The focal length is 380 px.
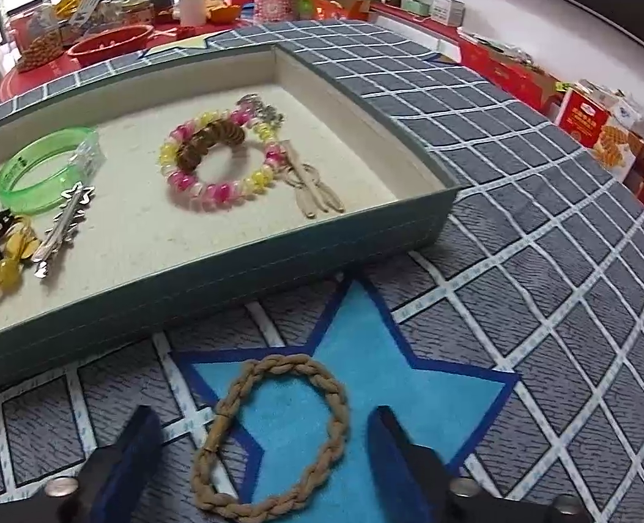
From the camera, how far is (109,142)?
0.710 feet

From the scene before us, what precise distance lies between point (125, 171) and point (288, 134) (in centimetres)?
10.2

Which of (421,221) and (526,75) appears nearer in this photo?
(421,221)

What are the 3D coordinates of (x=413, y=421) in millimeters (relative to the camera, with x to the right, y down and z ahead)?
(34, 55, 122)

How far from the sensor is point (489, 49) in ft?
4.402

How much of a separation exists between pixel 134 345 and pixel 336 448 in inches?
3.31

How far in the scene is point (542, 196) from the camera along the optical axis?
229 mm

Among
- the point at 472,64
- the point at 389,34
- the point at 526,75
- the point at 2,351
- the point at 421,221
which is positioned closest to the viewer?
the point at 2,351

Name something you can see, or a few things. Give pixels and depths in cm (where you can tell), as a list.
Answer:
- green bangle (48, 186)
- braided brown bracelet (272, 440)
- grey-green tray (161, 298): 11.8 cm

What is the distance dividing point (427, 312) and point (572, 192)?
0.193m

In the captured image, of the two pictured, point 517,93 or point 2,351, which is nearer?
point 2,351

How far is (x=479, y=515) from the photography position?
0.202 ft

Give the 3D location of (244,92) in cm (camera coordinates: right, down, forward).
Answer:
(-5.5, -13.5, 27.2)

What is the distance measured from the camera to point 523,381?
0.137m

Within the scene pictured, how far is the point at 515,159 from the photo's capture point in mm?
255

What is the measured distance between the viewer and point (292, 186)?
19.4 cm

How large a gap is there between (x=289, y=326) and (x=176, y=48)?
388 mm

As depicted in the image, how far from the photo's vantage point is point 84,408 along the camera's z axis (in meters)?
0.109
